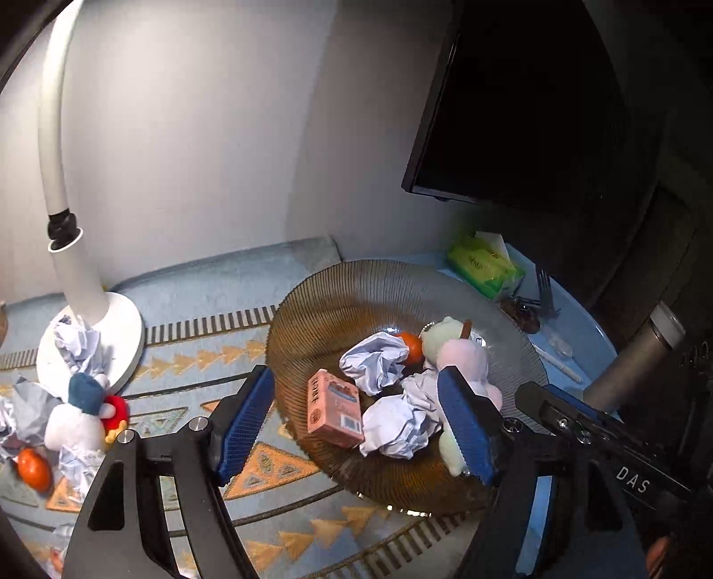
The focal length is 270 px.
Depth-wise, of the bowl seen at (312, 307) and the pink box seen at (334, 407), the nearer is the pink box.
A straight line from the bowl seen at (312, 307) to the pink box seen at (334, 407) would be 11cm long.
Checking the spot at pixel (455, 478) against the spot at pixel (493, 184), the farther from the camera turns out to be the spot at pixel (493, 184).
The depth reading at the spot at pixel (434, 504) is 13cm.
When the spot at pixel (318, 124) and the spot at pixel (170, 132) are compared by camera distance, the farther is the spot at pixel (318, 124).
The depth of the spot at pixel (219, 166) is 25cm.
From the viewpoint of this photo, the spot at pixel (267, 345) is 19cm away.
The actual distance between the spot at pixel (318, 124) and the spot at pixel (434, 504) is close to 38cm.
